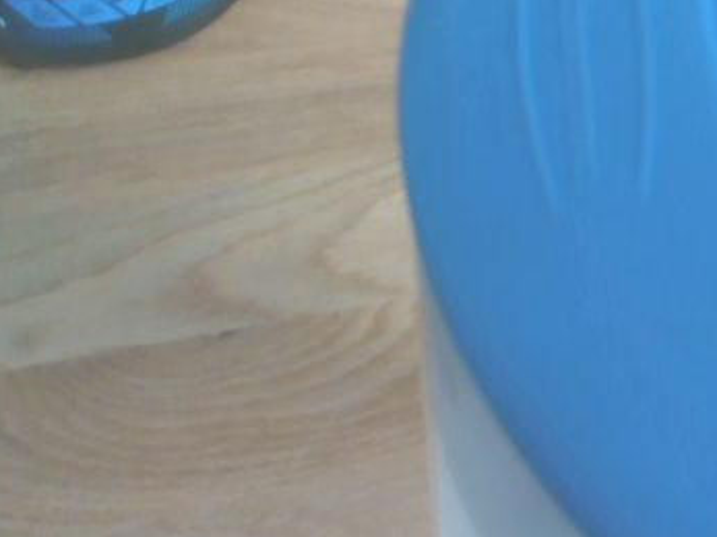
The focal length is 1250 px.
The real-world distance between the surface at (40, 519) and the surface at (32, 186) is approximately 0.10 m.
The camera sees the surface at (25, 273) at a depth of 0.38 m.
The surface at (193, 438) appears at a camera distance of 0.35 m.
